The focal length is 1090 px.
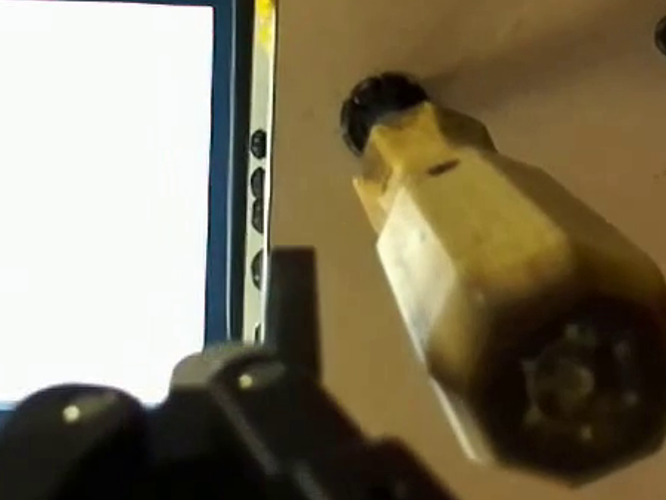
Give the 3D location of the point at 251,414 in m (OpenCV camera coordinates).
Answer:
(-0.009, 0.017, 0.116)

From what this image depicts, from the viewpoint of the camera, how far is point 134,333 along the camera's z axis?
305.0 cm

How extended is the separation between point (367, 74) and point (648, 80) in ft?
0.271

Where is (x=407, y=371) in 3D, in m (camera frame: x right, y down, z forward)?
(0.023, 0.037, 0.341)

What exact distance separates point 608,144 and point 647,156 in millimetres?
12

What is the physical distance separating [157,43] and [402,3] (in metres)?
2.588

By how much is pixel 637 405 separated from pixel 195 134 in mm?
2802

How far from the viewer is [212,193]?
2.955m

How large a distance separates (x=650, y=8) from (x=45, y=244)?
9.079 ft

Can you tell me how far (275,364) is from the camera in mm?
126

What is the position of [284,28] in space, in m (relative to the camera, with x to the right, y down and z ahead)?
(-0.014, -0.063, 0.308)

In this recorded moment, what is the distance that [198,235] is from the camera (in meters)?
2.985

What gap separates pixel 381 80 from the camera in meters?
0.312

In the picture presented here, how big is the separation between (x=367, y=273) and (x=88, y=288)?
275.1 centimetres

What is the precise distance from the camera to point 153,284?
3014mm

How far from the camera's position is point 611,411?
0.144m

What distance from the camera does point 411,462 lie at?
0.336ft

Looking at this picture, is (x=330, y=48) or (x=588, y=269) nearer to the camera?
(x=588, y=269)

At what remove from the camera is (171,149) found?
290.0cm
